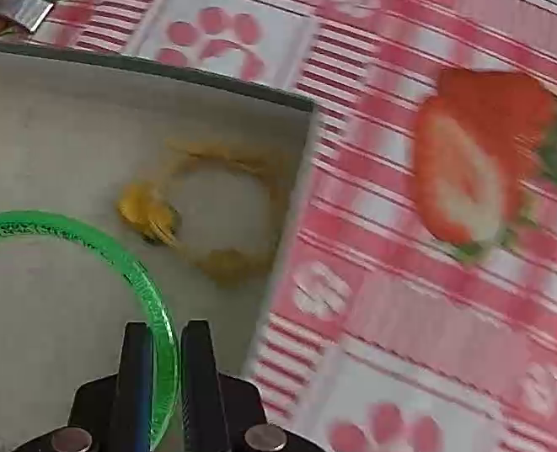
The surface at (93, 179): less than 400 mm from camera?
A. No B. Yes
B

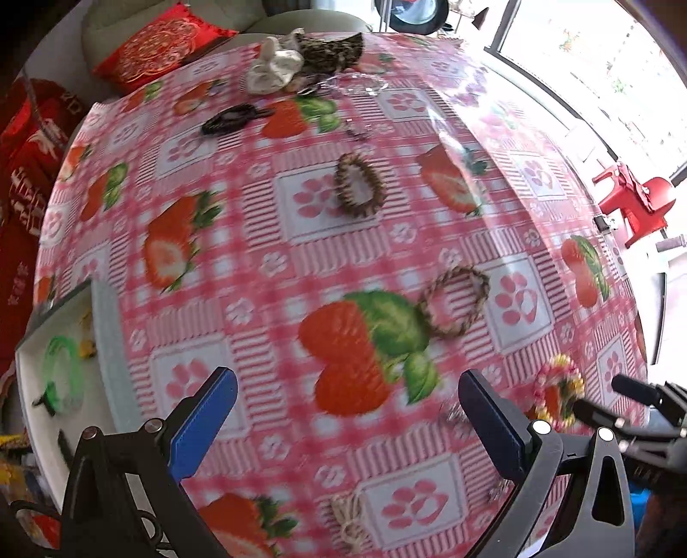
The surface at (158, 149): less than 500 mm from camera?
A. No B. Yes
B

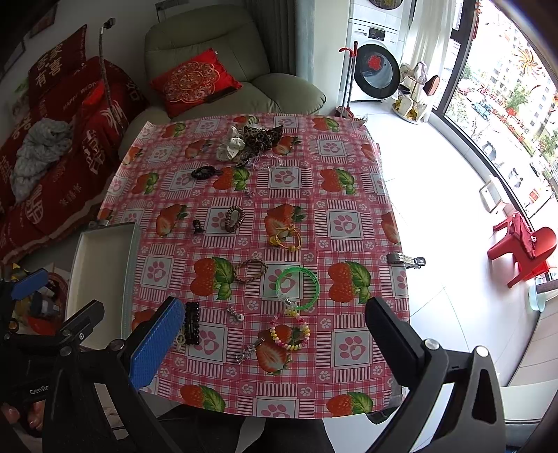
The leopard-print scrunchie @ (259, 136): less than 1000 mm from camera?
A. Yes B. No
A

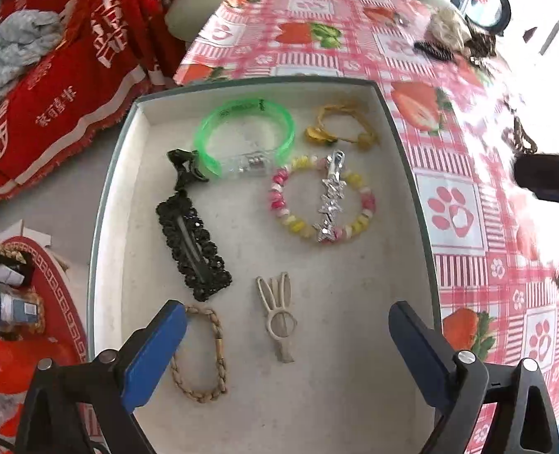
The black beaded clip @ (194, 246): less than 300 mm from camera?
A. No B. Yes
B

